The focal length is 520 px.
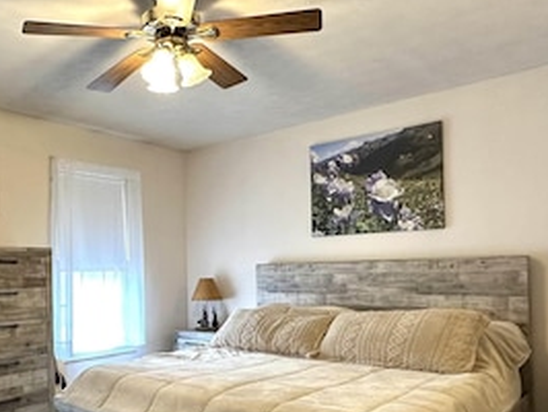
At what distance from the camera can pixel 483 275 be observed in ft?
12.8

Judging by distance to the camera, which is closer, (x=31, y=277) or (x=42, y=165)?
(x=31, y=277)

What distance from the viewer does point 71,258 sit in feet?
13.6

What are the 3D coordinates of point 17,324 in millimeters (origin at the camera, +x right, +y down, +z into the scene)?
(-1795, 822, 3285)

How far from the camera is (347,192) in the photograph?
454cm

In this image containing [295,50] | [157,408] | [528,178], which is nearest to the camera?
[157,408]

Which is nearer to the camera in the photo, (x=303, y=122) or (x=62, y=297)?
(x=62, y=297)

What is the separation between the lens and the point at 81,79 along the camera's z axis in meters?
3.35

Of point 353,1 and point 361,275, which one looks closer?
point 353,1

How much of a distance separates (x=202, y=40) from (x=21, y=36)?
3.31 ft

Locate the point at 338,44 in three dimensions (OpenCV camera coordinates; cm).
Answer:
(31, -89, 326)

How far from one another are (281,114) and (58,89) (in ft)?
5.89

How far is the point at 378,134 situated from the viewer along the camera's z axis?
446cm

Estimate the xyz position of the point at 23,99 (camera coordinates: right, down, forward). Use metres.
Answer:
(-1.85, -0.78, 3.65)

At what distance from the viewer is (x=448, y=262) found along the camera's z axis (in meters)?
4.02

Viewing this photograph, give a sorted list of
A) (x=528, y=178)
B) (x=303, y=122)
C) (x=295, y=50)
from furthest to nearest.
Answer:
(x=303, y=122), (x=528, y=178), (x=295, y=50)

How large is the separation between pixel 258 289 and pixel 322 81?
1.90m

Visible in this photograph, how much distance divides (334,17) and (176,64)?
0.94 meters

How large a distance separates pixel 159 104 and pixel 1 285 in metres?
1.77

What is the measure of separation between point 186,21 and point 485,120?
2549mm

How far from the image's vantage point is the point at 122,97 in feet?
12.3

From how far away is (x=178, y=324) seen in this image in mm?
5275

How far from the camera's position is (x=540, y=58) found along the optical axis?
3.84 meters
